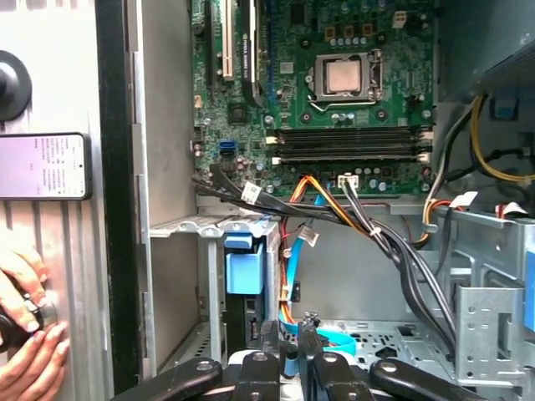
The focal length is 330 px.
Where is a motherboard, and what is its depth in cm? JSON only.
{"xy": [311, 87], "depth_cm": 33.6}
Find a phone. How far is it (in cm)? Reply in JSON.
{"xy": [43, 166], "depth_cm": 38.8}
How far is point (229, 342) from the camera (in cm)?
22.4
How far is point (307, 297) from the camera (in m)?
0.373
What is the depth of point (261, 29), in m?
0.285
